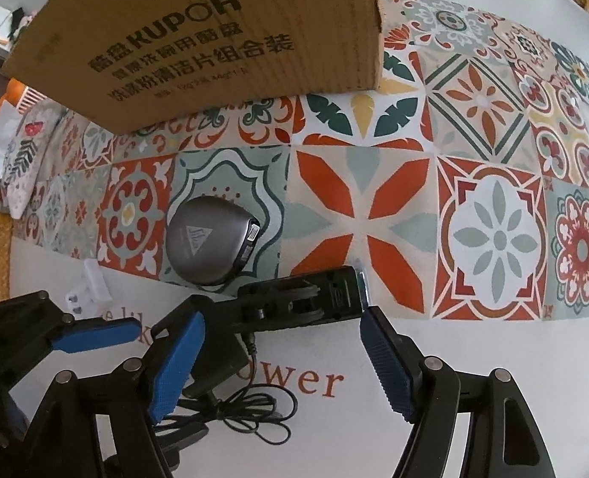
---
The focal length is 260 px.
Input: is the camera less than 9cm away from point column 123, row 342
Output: no
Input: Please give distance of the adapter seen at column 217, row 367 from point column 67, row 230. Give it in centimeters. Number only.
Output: 25.4
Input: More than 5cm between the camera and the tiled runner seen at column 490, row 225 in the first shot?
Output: yes
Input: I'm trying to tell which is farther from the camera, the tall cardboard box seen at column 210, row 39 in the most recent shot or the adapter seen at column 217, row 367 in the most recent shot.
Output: adapter
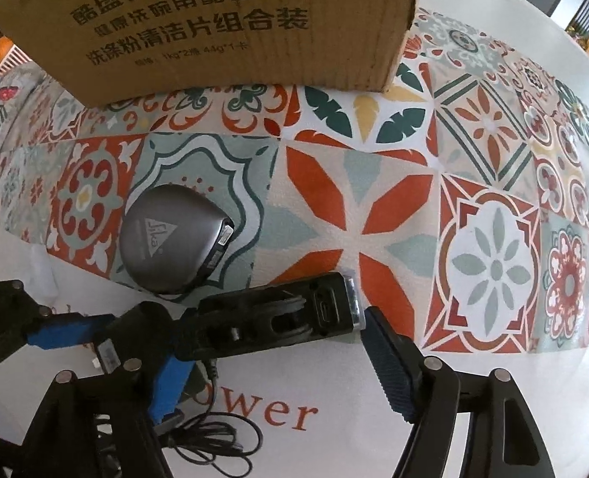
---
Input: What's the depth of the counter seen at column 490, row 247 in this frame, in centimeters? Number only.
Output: 12.3
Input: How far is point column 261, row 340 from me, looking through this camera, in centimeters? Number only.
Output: 8.9
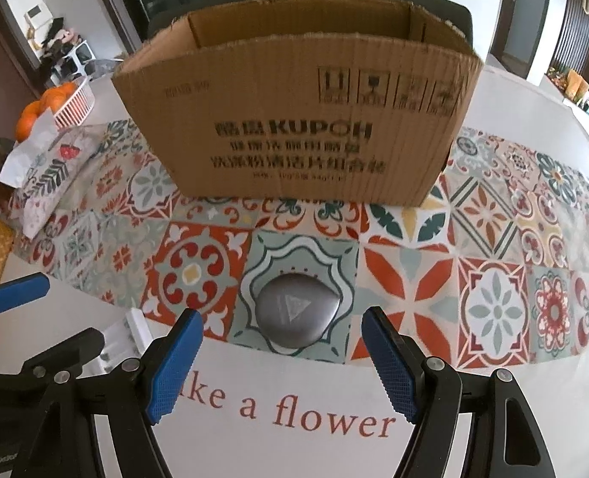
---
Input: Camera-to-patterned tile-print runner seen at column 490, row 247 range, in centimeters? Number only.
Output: 20.4
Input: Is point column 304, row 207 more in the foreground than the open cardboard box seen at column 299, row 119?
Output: no
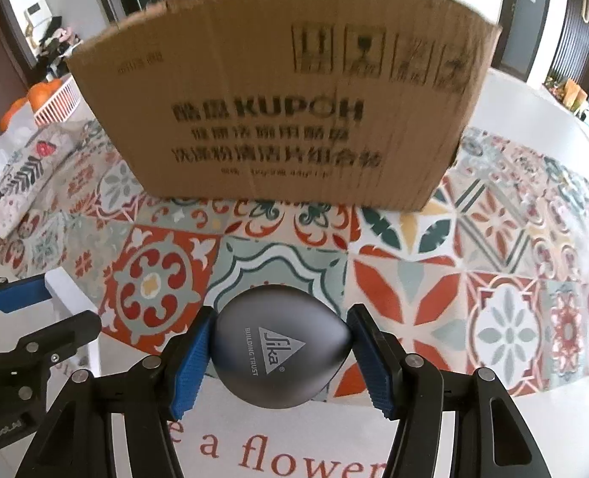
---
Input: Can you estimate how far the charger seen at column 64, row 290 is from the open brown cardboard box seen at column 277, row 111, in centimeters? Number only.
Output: 16.0
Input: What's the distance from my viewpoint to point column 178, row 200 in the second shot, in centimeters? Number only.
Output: 11.2
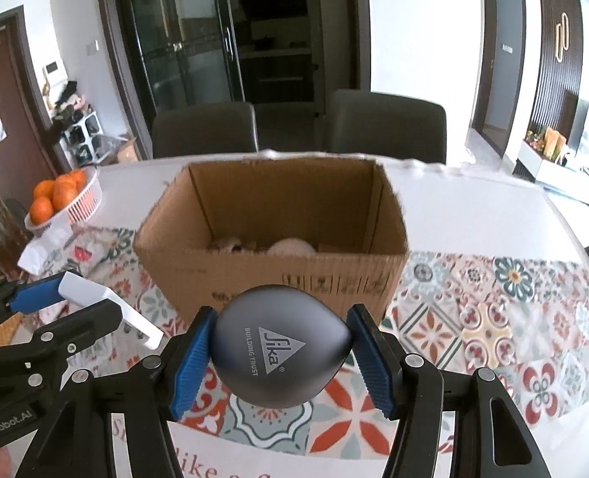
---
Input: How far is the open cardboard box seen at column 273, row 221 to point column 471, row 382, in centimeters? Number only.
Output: 31.7
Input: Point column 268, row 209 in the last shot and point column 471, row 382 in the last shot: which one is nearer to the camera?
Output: point column 471, row 382 in the last shot
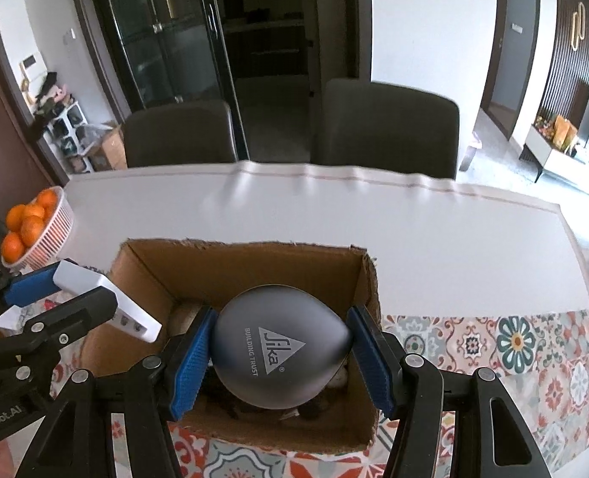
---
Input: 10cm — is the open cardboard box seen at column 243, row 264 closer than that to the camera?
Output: no
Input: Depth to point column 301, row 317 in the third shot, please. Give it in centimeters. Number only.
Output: 16.9
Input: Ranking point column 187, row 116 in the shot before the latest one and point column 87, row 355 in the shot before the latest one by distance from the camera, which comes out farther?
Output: point column 187, row 116 in the shot before the latest one
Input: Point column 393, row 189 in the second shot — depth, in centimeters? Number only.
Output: 13.2
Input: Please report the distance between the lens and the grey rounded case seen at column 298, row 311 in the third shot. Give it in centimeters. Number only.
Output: 17.1
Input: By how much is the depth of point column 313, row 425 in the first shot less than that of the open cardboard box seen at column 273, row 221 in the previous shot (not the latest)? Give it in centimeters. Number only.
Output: 21.9
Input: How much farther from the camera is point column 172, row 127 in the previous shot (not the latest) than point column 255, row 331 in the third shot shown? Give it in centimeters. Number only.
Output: 50.2
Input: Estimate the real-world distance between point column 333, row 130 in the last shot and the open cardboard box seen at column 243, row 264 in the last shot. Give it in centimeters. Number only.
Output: 51.1
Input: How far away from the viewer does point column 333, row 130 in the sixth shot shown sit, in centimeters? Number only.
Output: 62.2
